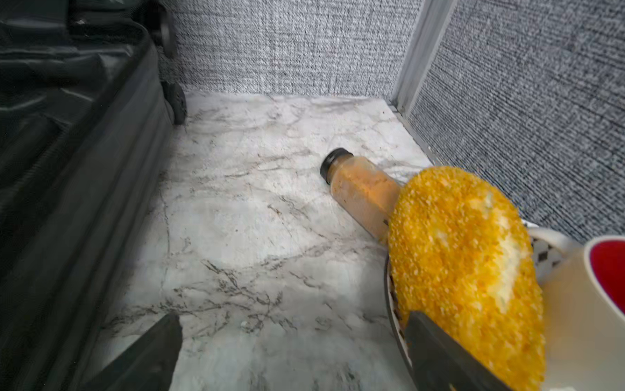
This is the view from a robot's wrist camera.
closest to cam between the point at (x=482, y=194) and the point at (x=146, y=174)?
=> point at (x=482, y=194)
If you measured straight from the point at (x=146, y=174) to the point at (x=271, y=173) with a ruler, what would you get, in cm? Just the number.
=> 13.3
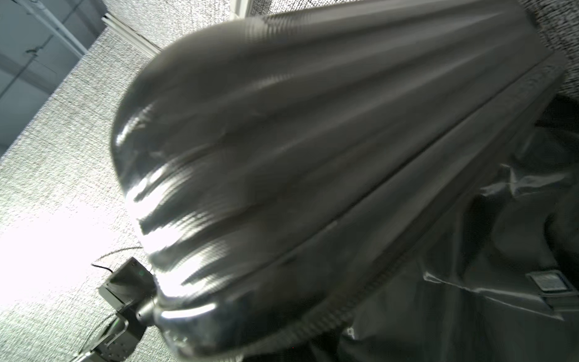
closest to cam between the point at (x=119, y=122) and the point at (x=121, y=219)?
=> point at (x=119, y=122)
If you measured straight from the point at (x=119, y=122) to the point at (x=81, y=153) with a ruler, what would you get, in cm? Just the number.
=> 96.5
